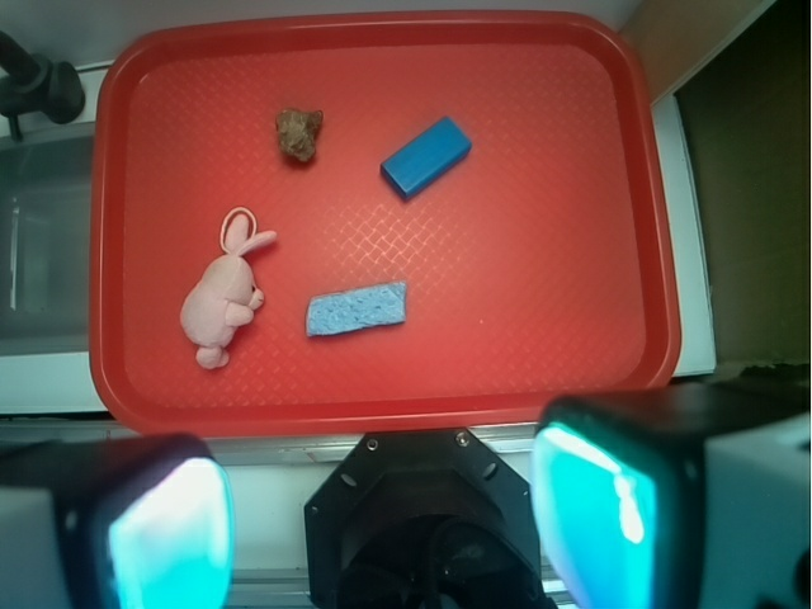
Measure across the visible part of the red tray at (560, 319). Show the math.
Physical span: about 40.7 cm
Edge pixels: (91, 236), (665, 209)
Span in pixels = sqrt((665 - 91)^2 + (236 - 209)^2) = 575 px
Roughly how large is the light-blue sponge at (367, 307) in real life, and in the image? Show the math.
Physical span: about 6.4 cm
Edge pixels: (306, 318), (405, 301)
Span in pixels = sqrt((405 - 306)^2 + (318 - 301)^2) = 100 px
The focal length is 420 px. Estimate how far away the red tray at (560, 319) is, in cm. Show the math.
Distance = focal length * physical span / span in pixels = 420 * 40.7 / 575 = 29.7 cm
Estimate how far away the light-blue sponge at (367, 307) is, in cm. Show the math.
Distance = focal length * physical span / span in pixels = 420 * 6.4 / 100 = 26.9 cm
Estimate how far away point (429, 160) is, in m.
0.29
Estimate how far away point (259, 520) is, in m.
0.28
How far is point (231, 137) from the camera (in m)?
0.30
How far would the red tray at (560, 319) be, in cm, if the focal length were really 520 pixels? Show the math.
Distance = focal length * physical span / span in pixels = 520 * 40.7 / 575 = 36.8 cm
